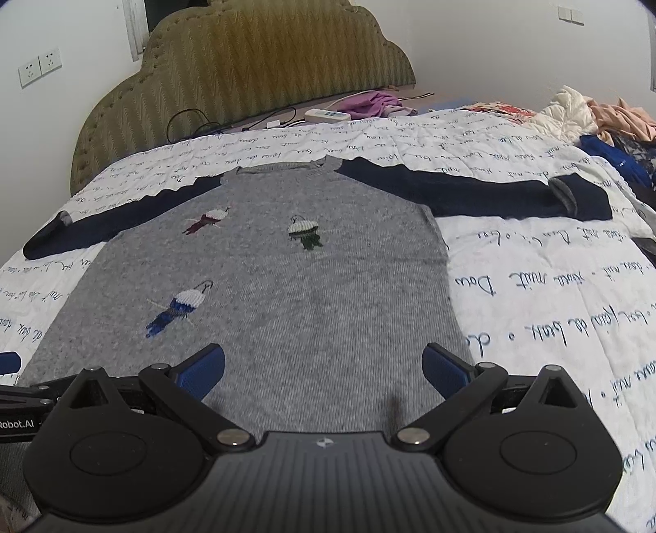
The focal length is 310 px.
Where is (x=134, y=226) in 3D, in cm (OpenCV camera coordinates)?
(-28.6, -7.3, 39.0)

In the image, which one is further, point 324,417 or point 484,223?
point 484,223

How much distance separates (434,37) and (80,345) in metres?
2.312

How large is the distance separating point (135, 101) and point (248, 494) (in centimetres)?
117.7

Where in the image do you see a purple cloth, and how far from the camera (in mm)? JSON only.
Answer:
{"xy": [371, 102], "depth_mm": 929}

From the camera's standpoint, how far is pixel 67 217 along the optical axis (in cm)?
43.8

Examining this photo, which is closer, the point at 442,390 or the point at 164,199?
the point at 442,390

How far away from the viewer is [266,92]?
1137mm

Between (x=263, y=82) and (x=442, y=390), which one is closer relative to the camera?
(x=442, y=390)

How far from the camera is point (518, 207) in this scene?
32.4cm

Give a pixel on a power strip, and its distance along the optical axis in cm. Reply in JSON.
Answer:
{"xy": [328, 116], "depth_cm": 91.2}

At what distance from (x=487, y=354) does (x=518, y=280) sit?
94 mm

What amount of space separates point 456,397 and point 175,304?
0.822ft

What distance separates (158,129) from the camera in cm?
89.4

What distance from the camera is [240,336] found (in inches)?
8.57

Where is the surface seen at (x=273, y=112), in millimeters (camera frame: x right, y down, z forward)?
(-228, -705, 1185)

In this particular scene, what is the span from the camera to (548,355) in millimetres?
175

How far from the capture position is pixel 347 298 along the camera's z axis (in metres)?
0.237

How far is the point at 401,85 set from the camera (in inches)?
68.09
